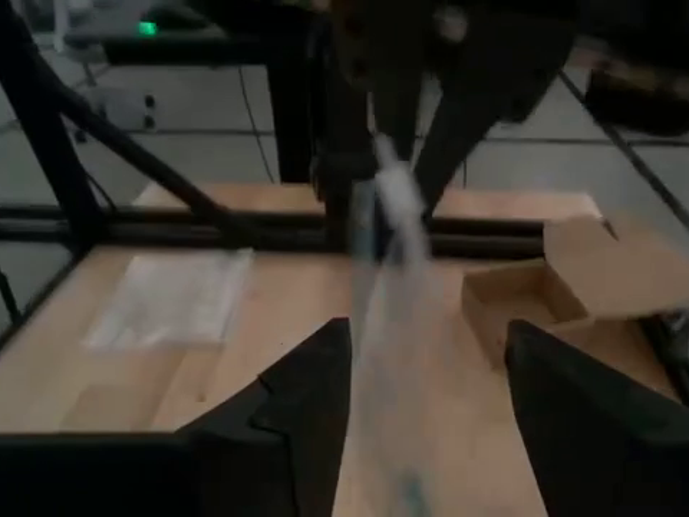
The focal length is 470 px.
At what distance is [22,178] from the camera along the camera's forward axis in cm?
228.9

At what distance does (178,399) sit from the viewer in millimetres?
474

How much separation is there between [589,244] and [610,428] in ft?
1.799

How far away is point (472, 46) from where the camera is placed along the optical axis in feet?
0.428

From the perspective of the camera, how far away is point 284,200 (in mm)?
752

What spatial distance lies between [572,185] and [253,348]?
6.710ft

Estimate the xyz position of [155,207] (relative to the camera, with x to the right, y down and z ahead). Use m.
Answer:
(-0.285, -0.077, 0.728)

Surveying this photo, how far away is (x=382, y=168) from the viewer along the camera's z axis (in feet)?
0.467

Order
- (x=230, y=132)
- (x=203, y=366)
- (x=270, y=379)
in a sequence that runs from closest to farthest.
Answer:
(x=270, y=379)
(x=203, y=366)
(x=230, y=132)

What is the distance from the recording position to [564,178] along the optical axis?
7.212ft

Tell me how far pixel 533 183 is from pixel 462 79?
223.6cm

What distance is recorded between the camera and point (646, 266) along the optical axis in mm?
502

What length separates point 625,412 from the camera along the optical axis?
5.9 cm

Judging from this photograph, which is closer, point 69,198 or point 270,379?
point 270,379

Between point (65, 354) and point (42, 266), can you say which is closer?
point (65, 354)

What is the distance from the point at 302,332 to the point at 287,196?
29.3 cm

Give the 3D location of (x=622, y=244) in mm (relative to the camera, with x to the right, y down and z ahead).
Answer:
(336, -16, 539)

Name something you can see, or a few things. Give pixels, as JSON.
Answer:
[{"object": "bag", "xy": [389, 316]}]
